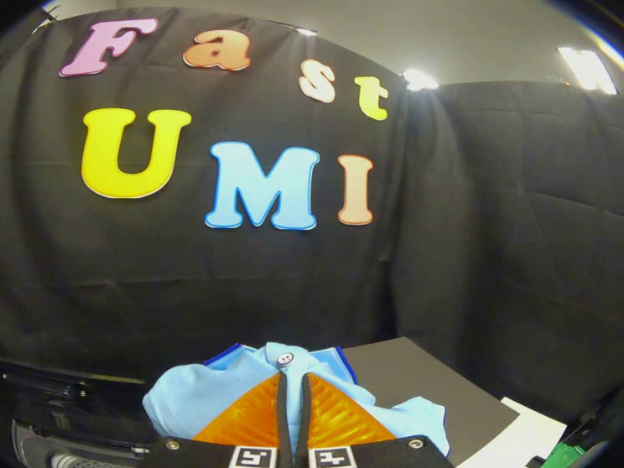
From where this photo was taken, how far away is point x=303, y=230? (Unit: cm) 93.3 cm or so.
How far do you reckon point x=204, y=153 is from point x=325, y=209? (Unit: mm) roughly 467 mm
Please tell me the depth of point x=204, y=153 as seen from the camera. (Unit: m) Depth: 0.743 m.
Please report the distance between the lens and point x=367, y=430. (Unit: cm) Point x=367, y=430 sits about 7.4 cm away.
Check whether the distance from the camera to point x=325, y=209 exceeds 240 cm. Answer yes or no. No.
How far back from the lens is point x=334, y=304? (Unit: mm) It's about 1031 mm away.
